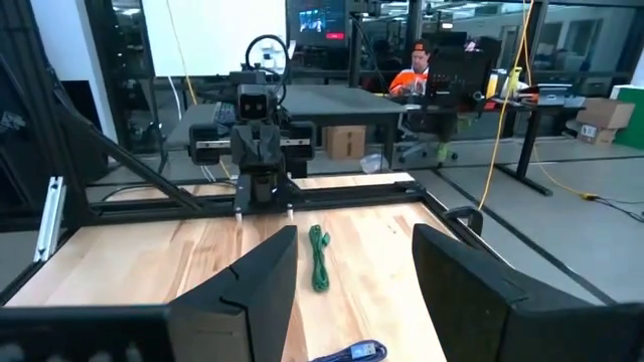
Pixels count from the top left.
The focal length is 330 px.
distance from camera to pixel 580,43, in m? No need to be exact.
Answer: roughly 4.13 m
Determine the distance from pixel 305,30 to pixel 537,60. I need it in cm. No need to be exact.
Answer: roughly 408 cm
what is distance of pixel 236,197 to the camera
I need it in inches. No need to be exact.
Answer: roughly 28 in
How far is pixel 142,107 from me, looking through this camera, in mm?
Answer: roughly 3271 mm
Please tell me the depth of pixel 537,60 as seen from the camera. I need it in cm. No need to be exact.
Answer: roughly 409 cm
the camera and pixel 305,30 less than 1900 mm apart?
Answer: yes
